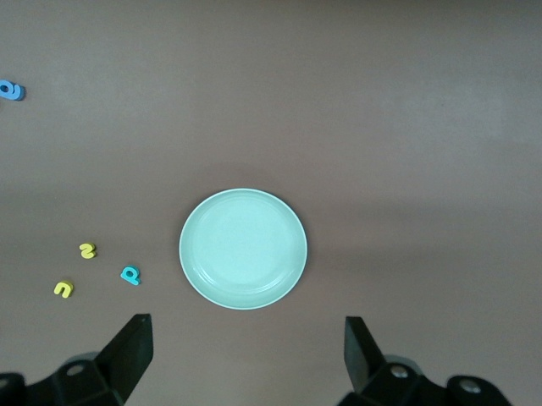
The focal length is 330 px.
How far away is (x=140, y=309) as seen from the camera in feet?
1.802

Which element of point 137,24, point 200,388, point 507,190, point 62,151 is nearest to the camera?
point 137,24

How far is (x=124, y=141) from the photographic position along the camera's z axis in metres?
0.493

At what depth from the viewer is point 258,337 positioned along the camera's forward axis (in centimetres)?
56.7

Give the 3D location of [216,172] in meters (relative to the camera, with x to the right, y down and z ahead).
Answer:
(-0.088, -0.050, 0.507)

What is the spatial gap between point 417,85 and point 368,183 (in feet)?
0.533

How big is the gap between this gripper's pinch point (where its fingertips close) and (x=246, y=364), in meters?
0.472

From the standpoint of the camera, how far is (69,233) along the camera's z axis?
518 millimetres

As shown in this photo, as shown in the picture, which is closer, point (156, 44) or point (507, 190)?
point (156, 44)

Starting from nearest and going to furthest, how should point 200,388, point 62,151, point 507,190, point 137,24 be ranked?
point 137,24 → point 62,151 → point 507,190 → point 200,388

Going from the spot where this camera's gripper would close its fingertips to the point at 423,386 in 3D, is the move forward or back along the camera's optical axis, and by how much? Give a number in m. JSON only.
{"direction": "back", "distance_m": 0.063}

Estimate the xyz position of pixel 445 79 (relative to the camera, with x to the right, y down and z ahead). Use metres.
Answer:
(0.260, -0.188, 0.491)

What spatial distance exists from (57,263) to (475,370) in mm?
751

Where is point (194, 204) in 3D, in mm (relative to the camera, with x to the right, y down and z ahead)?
(-124, 0, 516)

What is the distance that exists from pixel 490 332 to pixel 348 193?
369mm

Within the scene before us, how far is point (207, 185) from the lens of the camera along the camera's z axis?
51.1 cm

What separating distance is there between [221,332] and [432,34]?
579 mm

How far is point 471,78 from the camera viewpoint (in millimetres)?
492

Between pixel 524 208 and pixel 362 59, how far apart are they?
14.35 inches

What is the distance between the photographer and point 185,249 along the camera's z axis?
0.511 meters

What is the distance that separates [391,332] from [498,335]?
0.195 m

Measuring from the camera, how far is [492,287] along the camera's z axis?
562 millimetres

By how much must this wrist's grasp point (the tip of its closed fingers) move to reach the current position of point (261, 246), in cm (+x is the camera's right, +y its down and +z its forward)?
(-0.8, 0.9, 36.7)

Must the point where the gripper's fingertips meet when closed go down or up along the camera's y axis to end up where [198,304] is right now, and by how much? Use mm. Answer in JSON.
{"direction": "down", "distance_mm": 110}

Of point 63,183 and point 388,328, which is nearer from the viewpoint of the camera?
point 63,183

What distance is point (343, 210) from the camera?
526mm

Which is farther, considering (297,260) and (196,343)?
(196,343)
